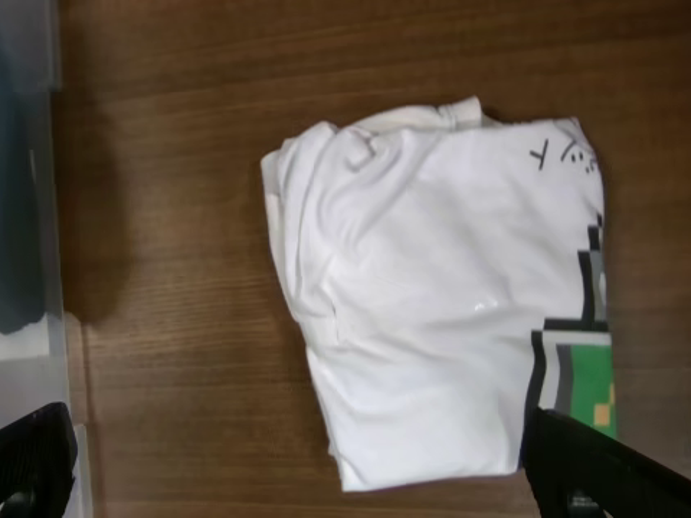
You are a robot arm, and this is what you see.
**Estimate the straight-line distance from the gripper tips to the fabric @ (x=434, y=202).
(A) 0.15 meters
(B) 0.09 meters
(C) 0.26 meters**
A

